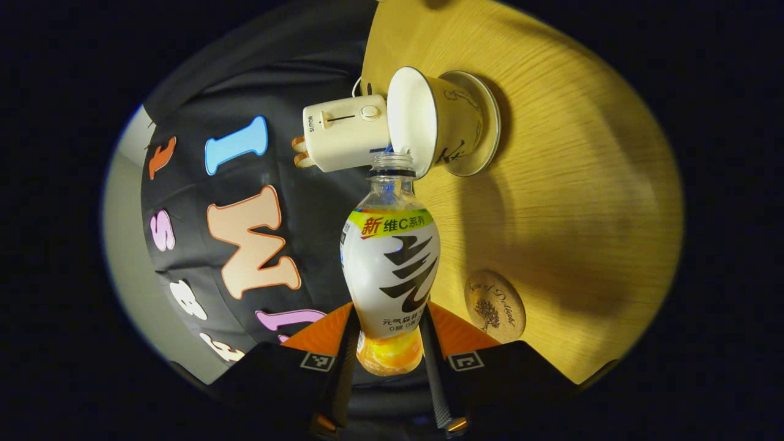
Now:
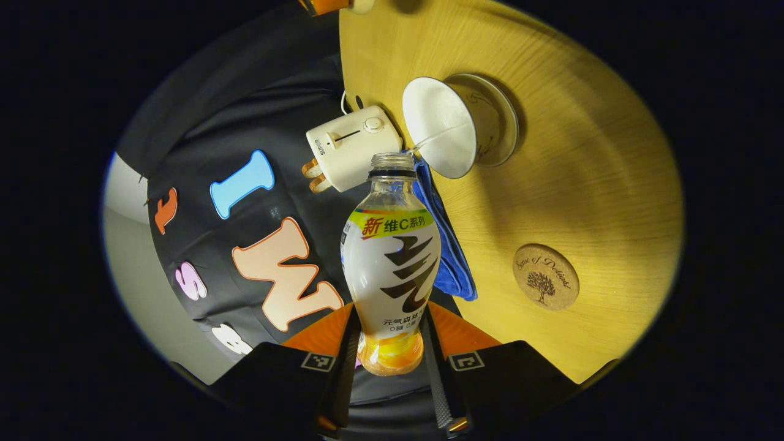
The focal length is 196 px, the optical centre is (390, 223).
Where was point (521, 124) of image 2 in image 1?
[505, 134]
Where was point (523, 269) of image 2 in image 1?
[474, 293]
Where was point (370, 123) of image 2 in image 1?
[366, 110]
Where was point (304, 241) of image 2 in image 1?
[278, 211]
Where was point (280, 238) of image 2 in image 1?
[256, 204]
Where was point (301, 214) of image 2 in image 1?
[282, 184]
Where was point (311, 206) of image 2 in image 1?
[293, 179]
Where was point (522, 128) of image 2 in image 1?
[506, 139]
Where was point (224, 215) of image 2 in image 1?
[211, 172]
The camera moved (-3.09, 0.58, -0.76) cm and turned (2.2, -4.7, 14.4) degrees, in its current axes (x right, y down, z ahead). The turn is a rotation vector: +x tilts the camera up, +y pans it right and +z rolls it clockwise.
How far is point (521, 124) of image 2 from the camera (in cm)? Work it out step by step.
Same point in image 1: (505, 134)
Lens distortion: too large to triangulate
Depth by eye ~ 10.4 cm
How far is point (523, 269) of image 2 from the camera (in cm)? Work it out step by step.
Same point in image 1: (474, 293)
Lens distortion: too large to triangulate
Depth by eye ~ 19.0 cm
